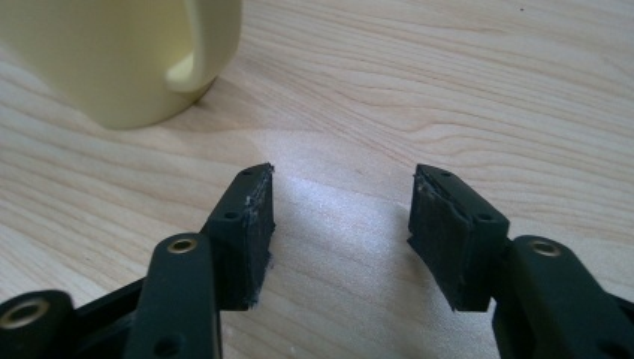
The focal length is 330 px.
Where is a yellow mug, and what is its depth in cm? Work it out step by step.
Location: (130, 56)
Edge pixels: (24, 64), (226, 64)
Size in the image = 226 - 24 = 202 px
True size ≈ 6.4 cm
Distance from the camera = focal length × true size / size in the image = 330 × 6.4 / 202 = 10.5 cm
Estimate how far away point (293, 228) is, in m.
0.110
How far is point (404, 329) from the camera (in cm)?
9.4
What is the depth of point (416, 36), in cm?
15.7
